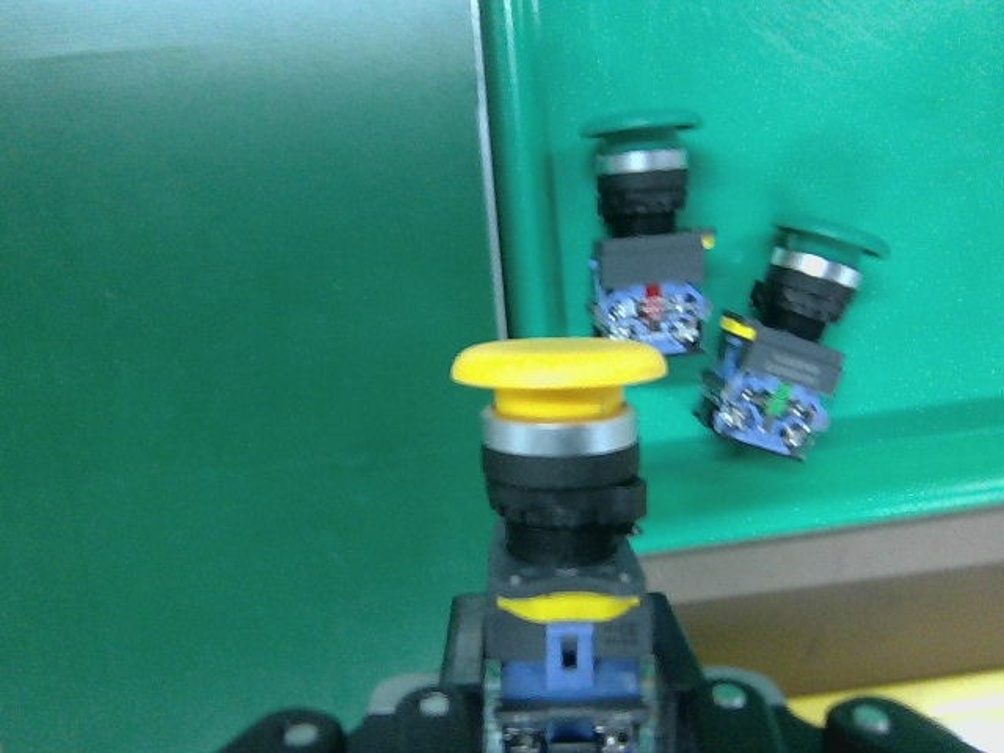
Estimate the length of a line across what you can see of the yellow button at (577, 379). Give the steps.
Actual span: about 3.3 cm
Edge pixels: (455, 379), (651, 379)
Span in the image = 651 - 455 = 196 px
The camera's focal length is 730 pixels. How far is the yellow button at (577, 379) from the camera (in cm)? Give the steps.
Depth = focal length * actual span / span in the image = 730 * 3.3 / 196 = 12.3 cm
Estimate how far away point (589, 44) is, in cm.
24.5
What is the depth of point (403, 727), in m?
0.108
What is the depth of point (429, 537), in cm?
26.1
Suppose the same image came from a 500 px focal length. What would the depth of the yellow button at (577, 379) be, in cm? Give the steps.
Depth = focal length * actual span / span in the image = 500 * 3.3 / 196 = 8.4 cm
